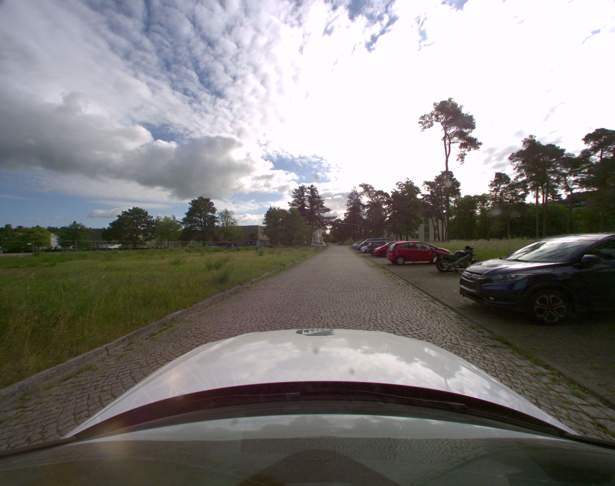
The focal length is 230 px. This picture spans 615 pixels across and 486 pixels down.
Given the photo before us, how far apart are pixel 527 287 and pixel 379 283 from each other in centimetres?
421

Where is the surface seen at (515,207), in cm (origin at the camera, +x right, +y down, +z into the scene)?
(5533, -922, 6257)

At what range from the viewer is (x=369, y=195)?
2894 inches

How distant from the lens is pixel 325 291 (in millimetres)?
6949

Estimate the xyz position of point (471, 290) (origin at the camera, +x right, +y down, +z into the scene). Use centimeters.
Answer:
(340, 102, 491)

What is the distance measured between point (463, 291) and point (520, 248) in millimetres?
1753

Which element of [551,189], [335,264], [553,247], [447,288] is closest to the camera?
[553,247]

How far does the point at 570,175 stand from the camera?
1690 inches

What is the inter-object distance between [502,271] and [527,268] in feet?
1.19

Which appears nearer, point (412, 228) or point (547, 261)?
point (547, 261)

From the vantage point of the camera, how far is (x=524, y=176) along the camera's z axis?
43.6 metres

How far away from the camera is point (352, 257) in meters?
20.9

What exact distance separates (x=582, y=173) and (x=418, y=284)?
7199cm

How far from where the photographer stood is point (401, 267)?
13051 mm

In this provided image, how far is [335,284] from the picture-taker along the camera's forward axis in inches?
314

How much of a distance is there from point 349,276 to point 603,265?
6.63 m

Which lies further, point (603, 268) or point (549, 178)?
point (549, 178)

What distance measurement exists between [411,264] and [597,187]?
2215 inches

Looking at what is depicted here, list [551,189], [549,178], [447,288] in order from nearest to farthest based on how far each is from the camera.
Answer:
[447,288], [549,178], [551,189]

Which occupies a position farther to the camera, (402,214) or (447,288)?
(402,214)

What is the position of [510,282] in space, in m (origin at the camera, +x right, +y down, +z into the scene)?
(3.65, 0.75, 4.23)

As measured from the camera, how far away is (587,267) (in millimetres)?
4037

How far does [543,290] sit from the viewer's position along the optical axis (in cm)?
410
